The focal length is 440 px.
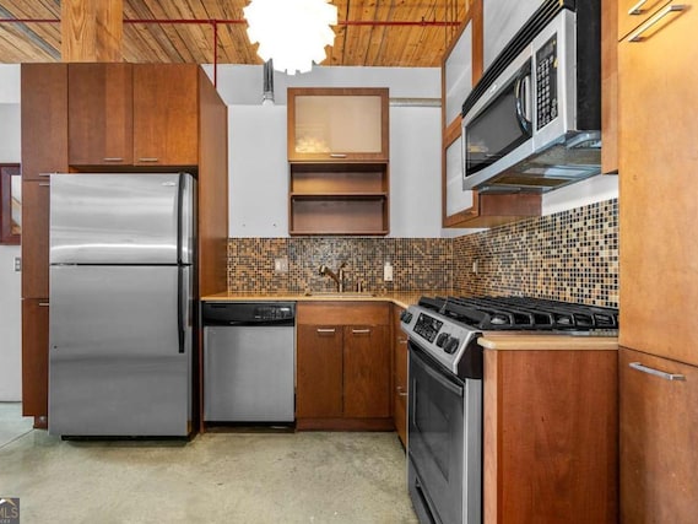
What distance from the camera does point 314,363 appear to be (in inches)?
117

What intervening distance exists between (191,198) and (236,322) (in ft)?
2.86

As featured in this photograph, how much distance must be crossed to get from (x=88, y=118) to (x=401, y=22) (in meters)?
2.42

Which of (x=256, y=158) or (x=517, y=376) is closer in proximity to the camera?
(x=517, y=376)

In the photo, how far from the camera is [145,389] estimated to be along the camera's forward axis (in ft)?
8.83

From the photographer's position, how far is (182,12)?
131 inches

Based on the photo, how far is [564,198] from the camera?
205 centimetres

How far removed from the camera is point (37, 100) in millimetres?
2856

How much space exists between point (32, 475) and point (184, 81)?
8.19ft

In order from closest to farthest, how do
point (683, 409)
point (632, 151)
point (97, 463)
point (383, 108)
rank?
point (683, 409), point (632, 151), point (97, 463), point (383, 108)

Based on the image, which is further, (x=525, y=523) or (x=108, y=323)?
(x=108, y=323)

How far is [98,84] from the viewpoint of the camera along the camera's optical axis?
112 inches

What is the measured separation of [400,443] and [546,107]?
2.19 metres

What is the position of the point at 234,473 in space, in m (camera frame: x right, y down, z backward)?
(-0.63, 1.16, -2.38)

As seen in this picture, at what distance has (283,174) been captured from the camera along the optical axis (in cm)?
367

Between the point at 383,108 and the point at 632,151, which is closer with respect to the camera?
the point at 632,151

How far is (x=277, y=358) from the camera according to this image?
2943mm

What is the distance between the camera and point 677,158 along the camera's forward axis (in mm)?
1038

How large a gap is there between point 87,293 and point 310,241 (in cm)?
166

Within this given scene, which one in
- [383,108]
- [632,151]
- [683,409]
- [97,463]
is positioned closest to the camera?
[683,409]

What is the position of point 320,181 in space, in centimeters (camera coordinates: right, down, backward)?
(-24, -66, -358)

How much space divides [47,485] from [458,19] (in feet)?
12.9

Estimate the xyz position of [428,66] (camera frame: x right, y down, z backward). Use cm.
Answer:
(75, -185, -418)
